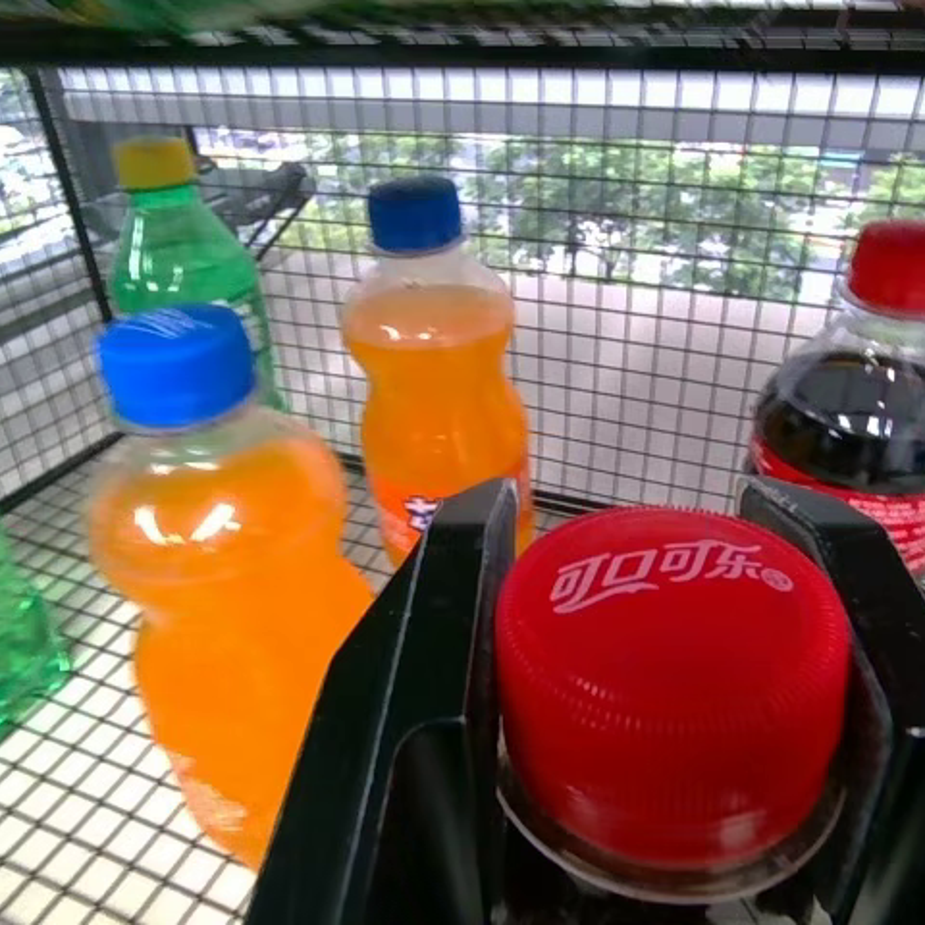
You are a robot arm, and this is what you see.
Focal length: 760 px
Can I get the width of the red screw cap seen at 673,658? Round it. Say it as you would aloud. Three centimetres.
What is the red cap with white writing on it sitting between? The two black gripper fingers.
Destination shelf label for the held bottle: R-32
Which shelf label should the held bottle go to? R-32
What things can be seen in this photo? There are bottles of orange, dark and green-tinted drinks, a black wire mesh shelf, a black gripper, and trees outside.
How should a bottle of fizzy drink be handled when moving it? Keep it upright and avoid shaking it.
